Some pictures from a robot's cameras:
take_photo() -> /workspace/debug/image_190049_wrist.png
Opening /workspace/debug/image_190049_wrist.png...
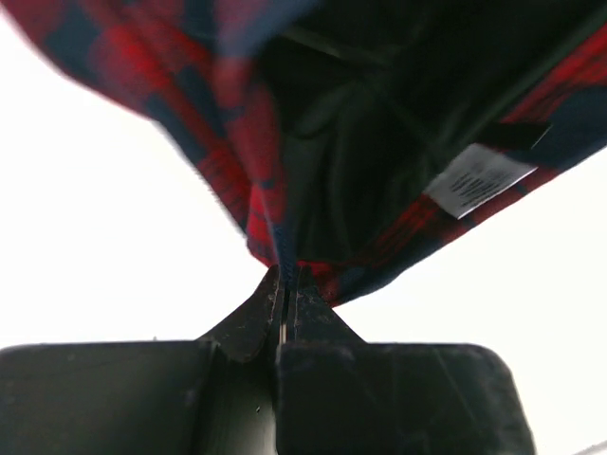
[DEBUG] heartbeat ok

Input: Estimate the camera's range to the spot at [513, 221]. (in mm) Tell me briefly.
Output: That's 241 millimetres.
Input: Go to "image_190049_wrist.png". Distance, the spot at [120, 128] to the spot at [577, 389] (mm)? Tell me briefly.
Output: They're about 357 millimetres apart.
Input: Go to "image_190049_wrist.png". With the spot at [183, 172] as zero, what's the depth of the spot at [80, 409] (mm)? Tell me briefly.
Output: My estimate is -203 millimetres.
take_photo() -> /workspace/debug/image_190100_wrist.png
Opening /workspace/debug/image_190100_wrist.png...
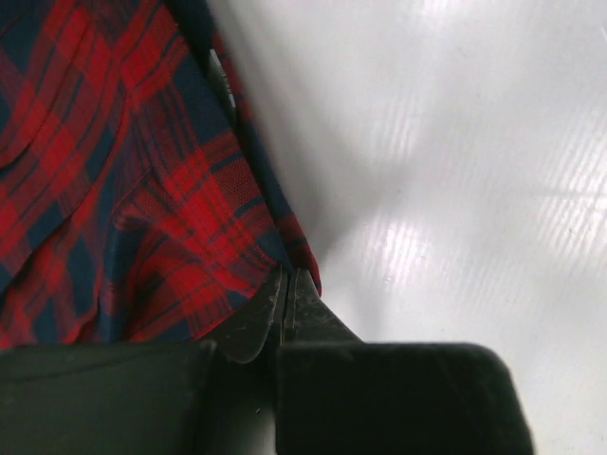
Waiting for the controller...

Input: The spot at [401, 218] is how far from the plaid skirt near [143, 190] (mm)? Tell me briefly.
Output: About 143 millimetres, straight-line.
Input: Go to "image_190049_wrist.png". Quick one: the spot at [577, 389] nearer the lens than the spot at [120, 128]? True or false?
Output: False
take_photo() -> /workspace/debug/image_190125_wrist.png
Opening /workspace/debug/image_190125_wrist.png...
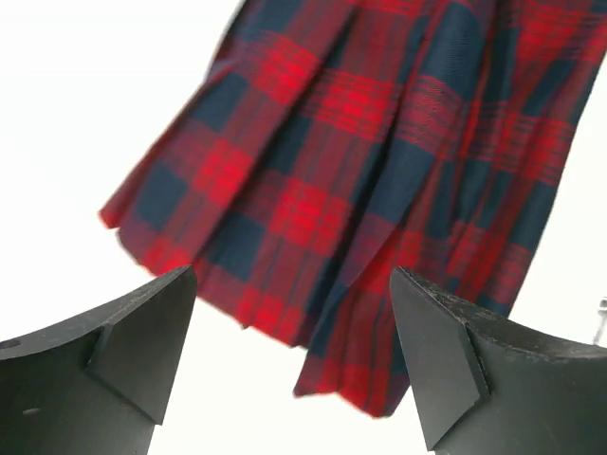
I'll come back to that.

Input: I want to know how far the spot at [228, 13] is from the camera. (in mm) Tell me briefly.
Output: Maybe 328 millimetres.
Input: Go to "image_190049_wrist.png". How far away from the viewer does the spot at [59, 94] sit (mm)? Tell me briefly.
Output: 225 millimetres or so.
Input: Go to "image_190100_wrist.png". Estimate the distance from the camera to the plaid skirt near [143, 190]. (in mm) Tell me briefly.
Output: The depth is 208 millimetres.
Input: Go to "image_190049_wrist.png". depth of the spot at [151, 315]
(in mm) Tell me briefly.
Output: The spot at [151, 315] sits about 249 millimetres away.
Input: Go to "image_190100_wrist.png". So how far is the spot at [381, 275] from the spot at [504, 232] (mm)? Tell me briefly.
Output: Estimated: 67 millimetres.
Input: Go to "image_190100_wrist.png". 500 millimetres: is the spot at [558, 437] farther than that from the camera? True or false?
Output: False
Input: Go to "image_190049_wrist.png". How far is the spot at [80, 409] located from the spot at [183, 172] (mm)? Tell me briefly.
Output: Around 217 millimetres, point to point.
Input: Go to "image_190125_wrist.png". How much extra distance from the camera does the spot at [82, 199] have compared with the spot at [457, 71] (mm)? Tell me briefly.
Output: Around 179 millimetres deeper.
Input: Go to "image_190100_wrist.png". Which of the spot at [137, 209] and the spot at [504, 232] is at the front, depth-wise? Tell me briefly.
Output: Pretty sure it's the spot at [504, 232].
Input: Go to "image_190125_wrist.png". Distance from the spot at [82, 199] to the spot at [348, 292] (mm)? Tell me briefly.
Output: 320 millimetres
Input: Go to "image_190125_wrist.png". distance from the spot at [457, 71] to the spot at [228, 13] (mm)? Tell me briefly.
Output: Roughly 225 millimetres in a straight line.
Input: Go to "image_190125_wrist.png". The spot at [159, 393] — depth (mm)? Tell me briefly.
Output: 116 millimetres from the camera.
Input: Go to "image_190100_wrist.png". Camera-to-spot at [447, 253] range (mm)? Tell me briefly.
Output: About 193 millimetres from the camera.
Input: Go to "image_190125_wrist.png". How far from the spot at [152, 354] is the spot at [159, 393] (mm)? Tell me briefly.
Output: My estimate is 16 millimetres.
